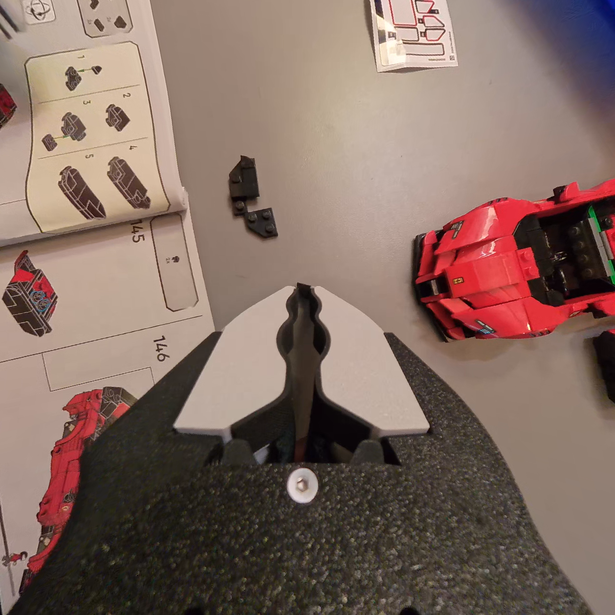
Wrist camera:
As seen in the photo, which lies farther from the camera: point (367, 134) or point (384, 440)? Point (367, 134).
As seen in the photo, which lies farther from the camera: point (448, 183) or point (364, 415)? Point (448, 183).
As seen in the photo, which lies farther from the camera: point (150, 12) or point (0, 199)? Point (150, 12).
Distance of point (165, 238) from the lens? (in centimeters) 14.2 cm.
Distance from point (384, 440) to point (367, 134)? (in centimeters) 16.9 cm.
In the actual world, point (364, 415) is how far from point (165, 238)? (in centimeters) 13.6 cm.
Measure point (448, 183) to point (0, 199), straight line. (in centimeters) 23.1 cm.
